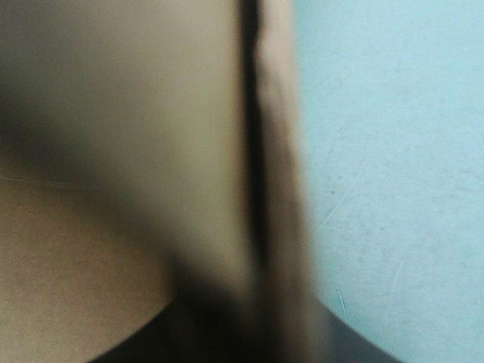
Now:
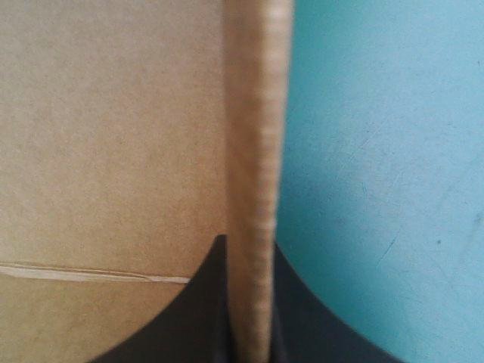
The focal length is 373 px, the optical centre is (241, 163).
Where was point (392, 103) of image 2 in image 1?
[351, 127]
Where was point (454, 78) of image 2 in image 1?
[446, 78]
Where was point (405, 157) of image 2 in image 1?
[390, 222]
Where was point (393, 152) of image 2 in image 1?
[367, 214]
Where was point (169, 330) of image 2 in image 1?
on the gripper
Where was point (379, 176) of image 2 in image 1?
[349, 262]
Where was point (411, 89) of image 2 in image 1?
[379, 102]
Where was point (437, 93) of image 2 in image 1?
[423, 105]
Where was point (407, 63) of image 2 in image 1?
[367, 60]
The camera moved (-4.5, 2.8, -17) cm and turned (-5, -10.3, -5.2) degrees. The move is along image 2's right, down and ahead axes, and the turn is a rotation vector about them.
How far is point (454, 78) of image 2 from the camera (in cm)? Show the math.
Match in image 1: (446, 78)
Lens distortion: small
With the camera's turn undone = (446, 78) rotated by (5, 10.3, 5.2) degrees = (561, 55)
Disparity in x = 561 - 454 = 107 px
Pixels from centre = 561 - 241 = 320 px
Depth = (focal length * move right - pixels from centre * move ahead) / disparity = (373 * (-4.5) - 320 * (-17)) / 107 = (-1678.5 - (-5440)) / 107 = 3761.5 / 107 = 35.2 cm
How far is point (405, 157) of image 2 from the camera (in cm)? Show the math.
Match in image 1: (390, 222)
Lens distortion: small
With the camera's turn undone = (390, 222) rotated by (5, 10.3, 5.2) degrees = (467, 210)
Disparity in x = 467 - 405 = 62 px
Pixels from centre = 467 - 241 = 226 px
Depth = (focal length * move right - pixels from centre * move ahead) / disparity = (373 * (-4.5) - 226 * (-17)) / 62 = (-1678.5 - (-3842)) / 62 = 2163.5 / 62 = 34.9 cm
